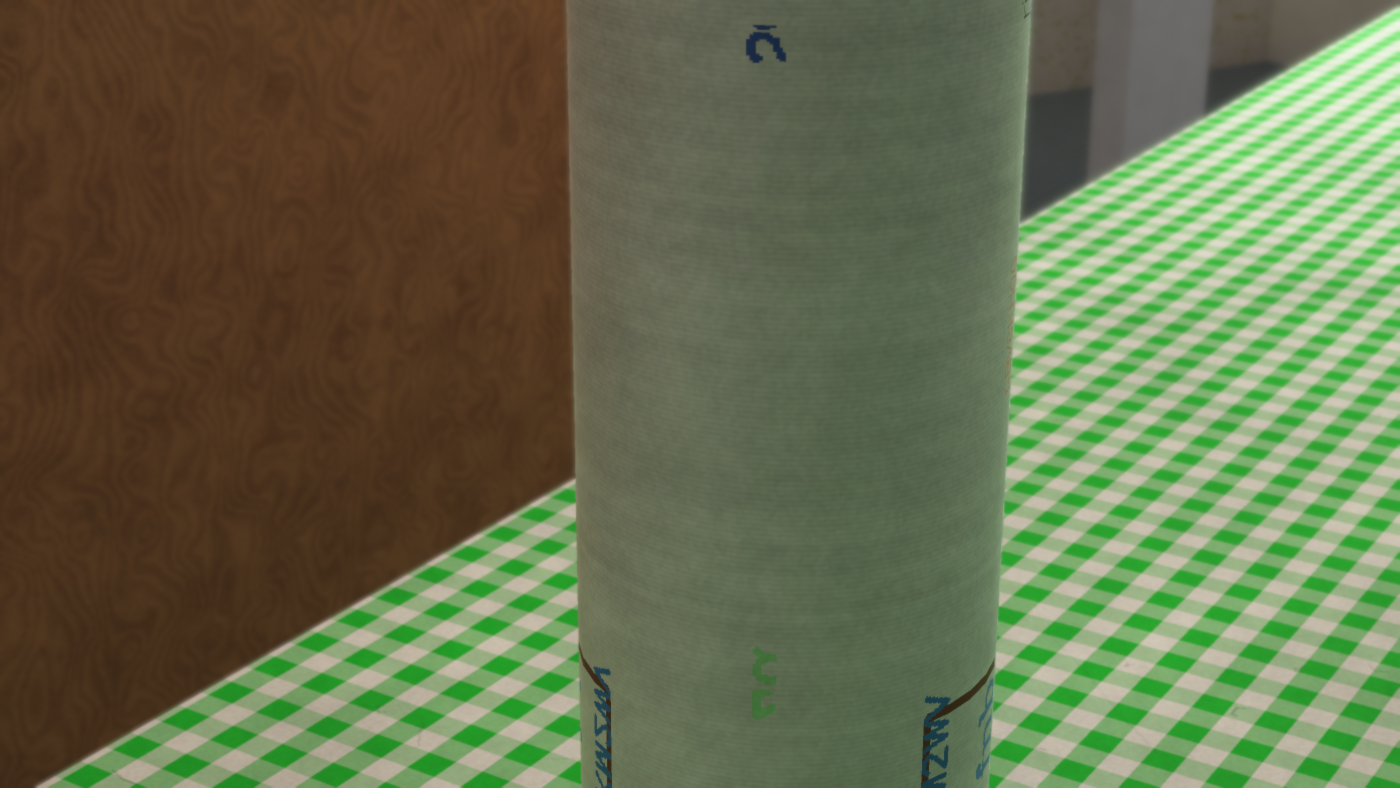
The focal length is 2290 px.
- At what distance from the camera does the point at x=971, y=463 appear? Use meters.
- 0.265 metres.
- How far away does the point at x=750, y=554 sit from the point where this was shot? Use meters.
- 0.259 metres.
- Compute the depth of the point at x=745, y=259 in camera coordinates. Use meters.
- 0.247 metres.
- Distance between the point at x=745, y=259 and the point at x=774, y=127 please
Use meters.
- 0.015 metres.
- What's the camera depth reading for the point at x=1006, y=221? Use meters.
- 0.259 metres.
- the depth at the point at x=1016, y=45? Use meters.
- 0.252 metres.
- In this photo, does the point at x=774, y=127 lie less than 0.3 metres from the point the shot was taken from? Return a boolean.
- True
